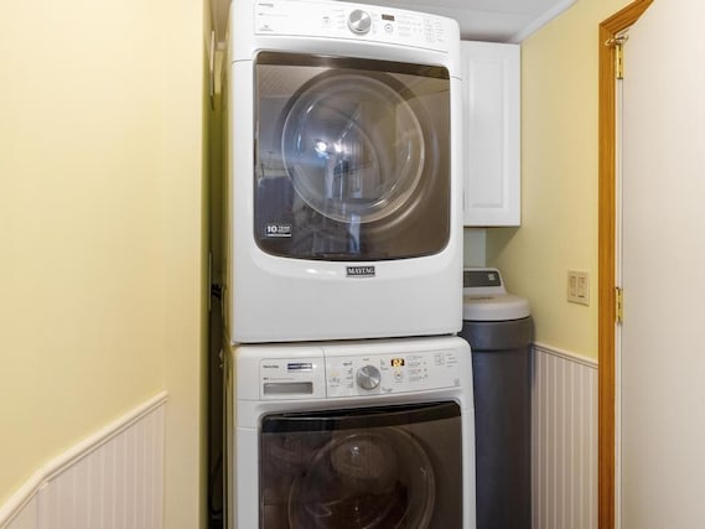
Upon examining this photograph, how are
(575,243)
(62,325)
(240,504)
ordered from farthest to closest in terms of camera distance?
(575,243)
(240,504)
(62,325)

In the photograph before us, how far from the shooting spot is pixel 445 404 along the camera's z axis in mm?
1260

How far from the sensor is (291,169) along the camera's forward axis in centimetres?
122

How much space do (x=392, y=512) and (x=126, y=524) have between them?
0.70 metres

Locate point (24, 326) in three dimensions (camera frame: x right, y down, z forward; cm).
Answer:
(-60, 11, 79)

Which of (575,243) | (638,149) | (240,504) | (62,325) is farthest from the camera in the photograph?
(575,243)

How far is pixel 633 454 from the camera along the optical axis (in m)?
1.37

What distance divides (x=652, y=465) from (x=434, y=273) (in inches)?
33.1

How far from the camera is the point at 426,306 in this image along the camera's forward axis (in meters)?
1.29

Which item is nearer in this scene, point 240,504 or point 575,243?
point 240,504

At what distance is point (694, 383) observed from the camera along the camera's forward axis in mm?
1167

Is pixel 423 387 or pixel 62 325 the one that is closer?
pixel 62 325

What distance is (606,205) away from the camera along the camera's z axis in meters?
1.45

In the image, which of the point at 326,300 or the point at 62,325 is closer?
the point at 62,325

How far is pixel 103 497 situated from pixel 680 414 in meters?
1.47

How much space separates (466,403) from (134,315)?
3.12ft

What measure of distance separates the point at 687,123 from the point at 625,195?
10.4 inches

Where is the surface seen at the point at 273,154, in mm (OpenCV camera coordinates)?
(-217, -300, 1200)

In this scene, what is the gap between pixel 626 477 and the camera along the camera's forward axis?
1.40 m

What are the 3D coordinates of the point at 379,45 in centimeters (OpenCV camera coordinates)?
(8, -61, 124)

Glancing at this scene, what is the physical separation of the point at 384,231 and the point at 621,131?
0.83m

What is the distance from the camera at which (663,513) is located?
126cm

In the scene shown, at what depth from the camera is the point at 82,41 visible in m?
0.95
